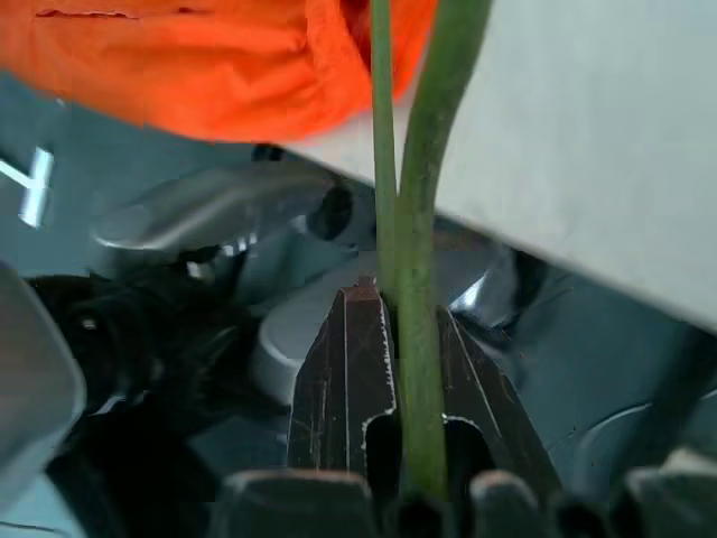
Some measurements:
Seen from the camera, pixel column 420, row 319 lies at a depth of 7.1 cm.
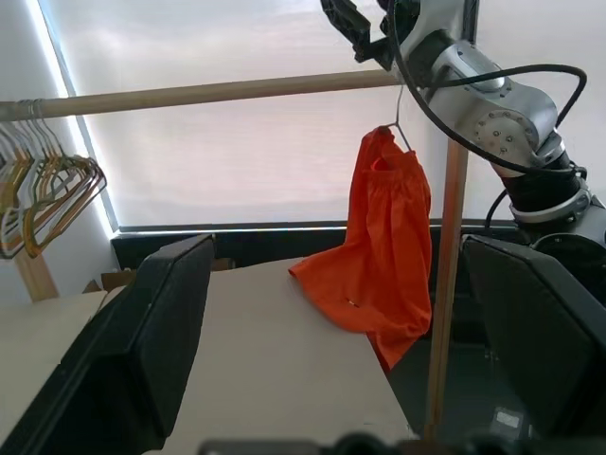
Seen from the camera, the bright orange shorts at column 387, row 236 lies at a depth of 56.0 cm.
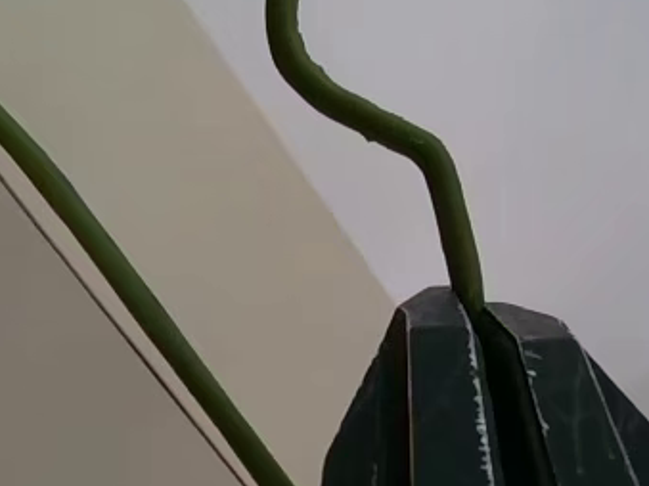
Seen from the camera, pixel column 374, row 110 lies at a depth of 9.0 cm.
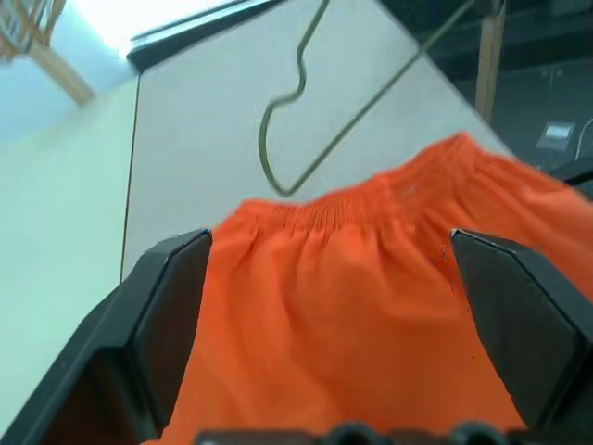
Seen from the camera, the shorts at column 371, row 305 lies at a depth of 24.7 cm.
